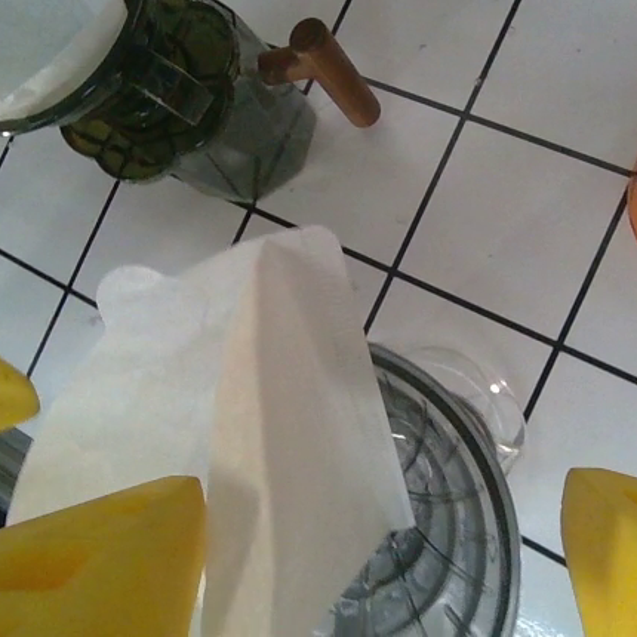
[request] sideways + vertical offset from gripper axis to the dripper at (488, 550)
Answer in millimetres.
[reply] 27 mm right, 46 mm down
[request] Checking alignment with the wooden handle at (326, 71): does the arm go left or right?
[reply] left
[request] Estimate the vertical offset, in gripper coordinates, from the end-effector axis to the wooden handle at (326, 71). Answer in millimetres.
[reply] 40 mm up
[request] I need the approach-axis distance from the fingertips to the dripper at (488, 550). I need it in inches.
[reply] 1.1 in
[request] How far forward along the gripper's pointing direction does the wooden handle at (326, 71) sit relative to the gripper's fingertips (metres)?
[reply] 0.227 m
